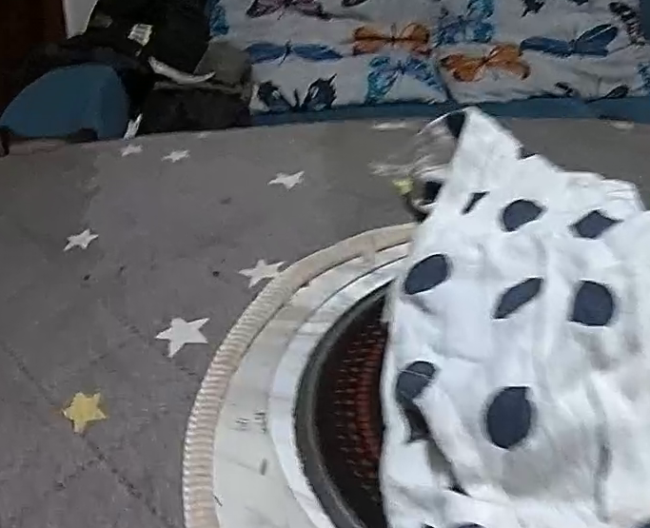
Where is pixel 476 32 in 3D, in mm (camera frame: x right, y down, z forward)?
(369, -616, 1775)

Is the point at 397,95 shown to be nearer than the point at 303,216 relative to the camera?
No

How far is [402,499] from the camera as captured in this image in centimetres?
21.4

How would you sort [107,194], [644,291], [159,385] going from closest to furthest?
[644,291] < [159,385] < [107,194]

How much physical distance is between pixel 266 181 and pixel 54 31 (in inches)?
75.94

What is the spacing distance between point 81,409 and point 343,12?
5.450ft

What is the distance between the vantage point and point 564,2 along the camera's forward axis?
1744 mm

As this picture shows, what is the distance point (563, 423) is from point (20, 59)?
237.1cm

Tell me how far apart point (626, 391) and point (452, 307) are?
0.081 m

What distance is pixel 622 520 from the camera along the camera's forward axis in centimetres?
18.2

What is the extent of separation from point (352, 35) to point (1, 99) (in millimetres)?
1270

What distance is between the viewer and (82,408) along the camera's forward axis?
28.1cm

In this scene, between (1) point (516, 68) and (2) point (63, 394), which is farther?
(1) point (516, 68)

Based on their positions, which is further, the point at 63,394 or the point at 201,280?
the point at 201,280

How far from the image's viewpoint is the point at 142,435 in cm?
26.3

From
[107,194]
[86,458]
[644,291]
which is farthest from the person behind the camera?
[107,194]

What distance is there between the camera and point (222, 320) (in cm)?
32.9

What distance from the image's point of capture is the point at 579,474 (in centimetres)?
19.9

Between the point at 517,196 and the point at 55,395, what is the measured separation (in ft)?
0.733

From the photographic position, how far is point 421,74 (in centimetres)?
172.4

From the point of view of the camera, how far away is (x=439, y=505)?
0.664 feet

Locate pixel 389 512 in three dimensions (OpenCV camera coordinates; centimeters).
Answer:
(1.9, 7.7, 21.1)

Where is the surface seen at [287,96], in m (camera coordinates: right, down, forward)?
(-0.100, -0.403, 1.688)
